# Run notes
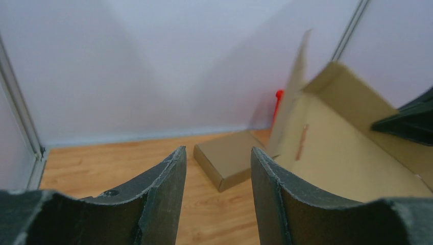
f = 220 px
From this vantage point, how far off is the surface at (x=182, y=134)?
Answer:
~96.8 centimeters.
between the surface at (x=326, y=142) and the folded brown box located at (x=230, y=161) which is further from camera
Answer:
The folded brown box located at (x=230, y=161).
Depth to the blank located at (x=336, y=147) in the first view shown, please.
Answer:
~31.9 centimeters.
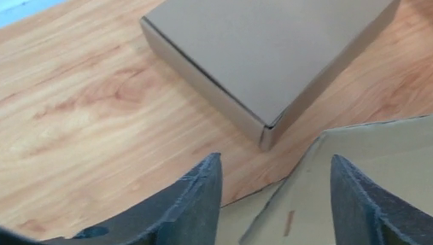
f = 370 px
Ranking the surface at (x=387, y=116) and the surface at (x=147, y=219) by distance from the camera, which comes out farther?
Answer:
The surface at (x=387, y=116).
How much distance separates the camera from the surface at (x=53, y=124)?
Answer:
~44.0 centimeters.
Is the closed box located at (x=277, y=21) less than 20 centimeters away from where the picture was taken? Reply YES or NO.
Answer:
NO.
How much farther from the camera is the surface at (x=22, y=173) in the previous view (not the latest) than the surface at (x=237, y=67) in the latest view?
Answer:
27.2 centimeters.
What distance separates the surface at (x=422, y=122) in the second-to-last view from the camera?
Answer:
~31.5 centimeters.
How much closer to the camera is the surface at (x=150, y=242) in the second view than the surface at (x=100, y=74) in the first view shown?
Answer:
63.3 centimeters.
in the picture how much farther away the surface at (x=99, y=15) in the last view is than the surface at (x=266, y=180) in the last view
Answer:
~8.5 centimeters.
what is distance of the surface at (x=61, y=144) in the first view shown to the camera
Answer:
~79.0 centimeters.
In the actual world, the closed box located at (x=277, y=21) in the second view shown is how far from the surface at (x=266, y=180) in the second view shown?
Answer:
~17.7 centimeters.
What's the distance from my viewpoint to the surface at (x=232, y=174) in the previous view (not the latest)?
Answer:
~75.0 centimeters.
